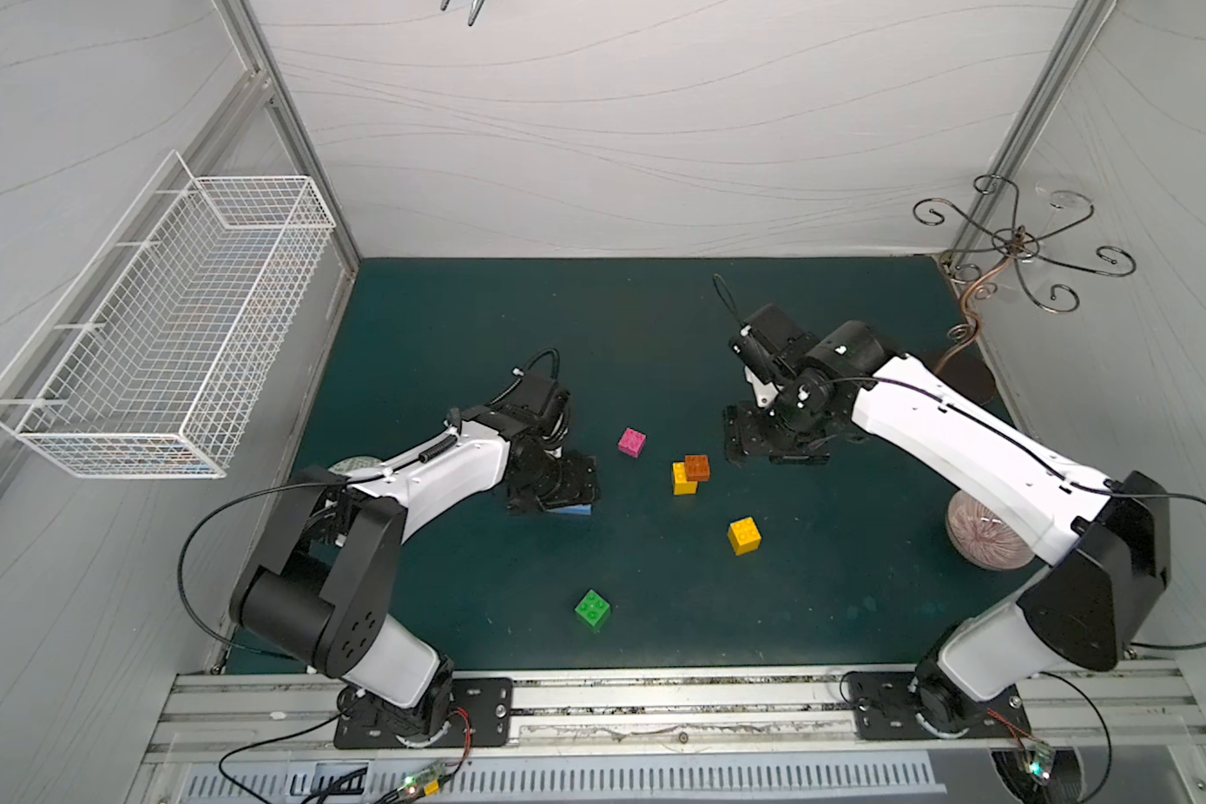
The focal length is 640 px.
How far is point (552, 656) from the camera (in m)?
0.790
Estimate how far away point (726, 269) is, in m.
1.213
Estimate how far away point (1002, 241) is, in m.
0.821
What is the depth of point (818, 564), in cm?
87.3
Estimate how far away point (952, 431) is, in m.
0.497
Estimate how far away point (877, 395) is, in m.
0.529
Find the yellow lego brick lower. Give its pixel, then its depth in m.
(744, 535), 0.856 m
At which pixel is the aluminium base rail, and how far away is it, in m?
(1090, 708), 0.688 m
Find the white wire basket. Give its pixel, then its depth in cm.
(134, 353), 67.7 cm
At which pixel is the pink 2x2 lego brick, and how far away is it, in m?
(632, 442), 0.962 m
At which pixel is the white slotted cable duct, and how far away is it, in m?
(469, 776), 0.713 m
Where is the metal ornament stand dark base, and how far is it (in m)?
(995, 200), 1.140 m
